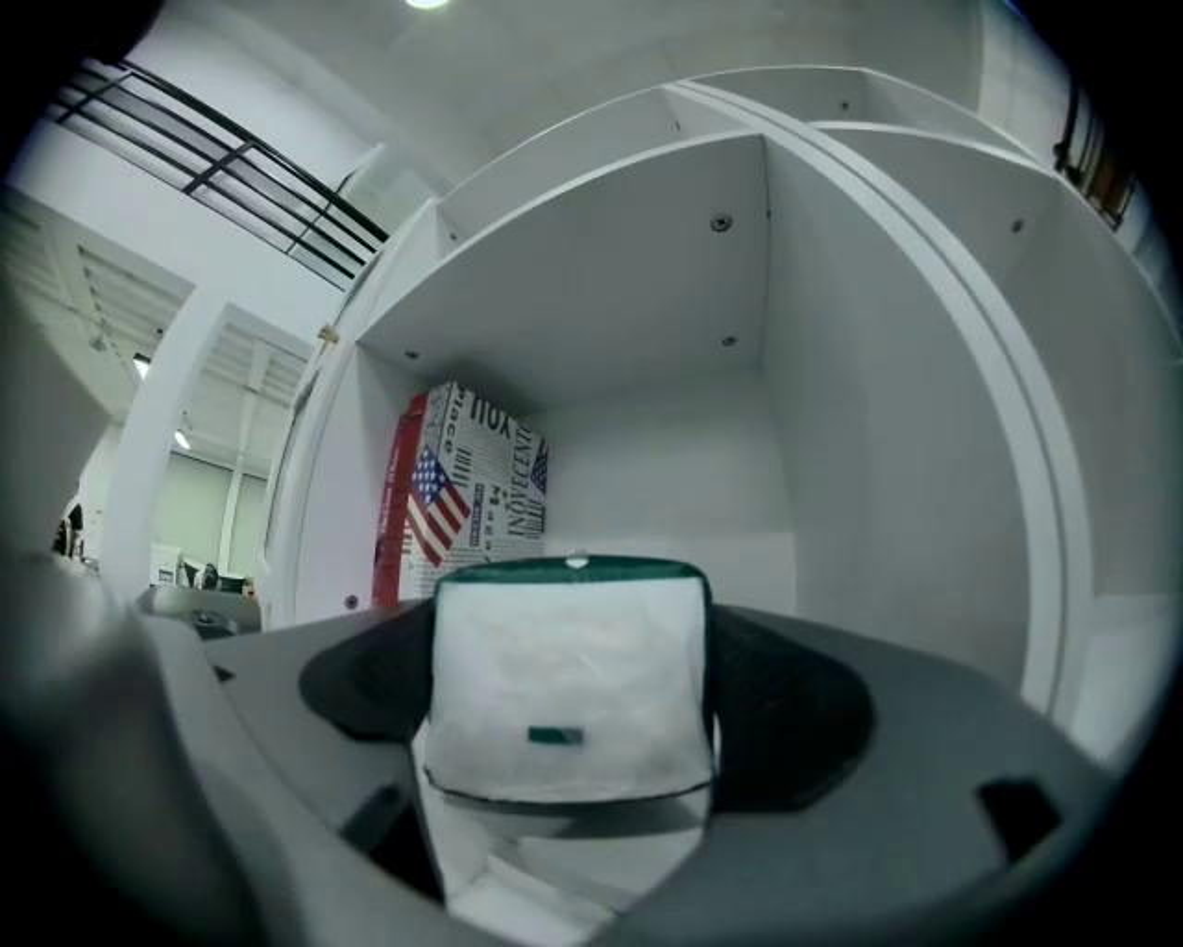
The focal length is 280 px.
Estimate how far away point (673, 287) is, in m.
0.198
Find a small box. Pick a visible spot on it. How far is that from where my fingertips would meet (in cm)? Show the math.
Where the fingertips would meet: at (561, 603), depth ≈ 10.7 cm
Small box: at (466, 472), depth ≈ 25.6 cm
Ahead = object depth - fingertip depth = 25.6 - 10.7 = 14.9 cm
Right of the fingertips ≈ -10.0 cm
Down from the fingertips ≈ -5.3 cm
Total distance = √(ahead² + right² + down²) = √(14.9² + (-10.0)² + (-5.3)²) = 18.7 cm
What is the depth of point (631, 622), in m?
0.067
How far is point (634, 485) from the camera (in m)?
0.315
